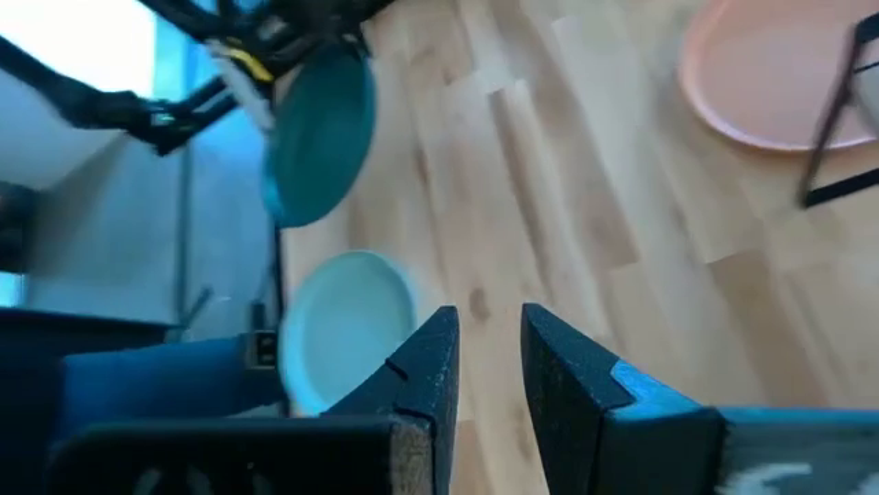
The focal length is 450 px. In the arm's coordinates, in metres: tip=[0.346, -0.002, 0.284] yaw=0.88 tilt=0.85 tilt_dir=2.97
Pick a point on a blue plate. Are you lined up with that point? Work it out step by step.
Blue plate: at (306, 153)
Where the gripper would land if lowered vertically: (641, 383)
Offset right in the picture ≈ -0.304 m
Offset up in the picture ≈ 0.247 m
Picture right, in the arm's axes = (cos(yaw), sin(yaw)) = (cos(0.88), sin(0.88)) = (0.637, 0.771)
Picture up, in the arm's axes = (-sin(yaw), cos(yaw)) = (-0.771, 0.637)
Move = offset right × picture right + offset up × picture up = -0.304 × (0.637, 0.771) + 0.247 × (-0.771, 0.637) = (-0.384, -0.077) m
Target = tip + move = (0.346, -0.002) + (-0.384, -0.077) = (-0.038, -0.079) m
Length of the move = √((-0.384)² + (-0.077)²) = 0.392 m
Lined up (within 0.02 m)? 0.392 ≥ 0.02, so no
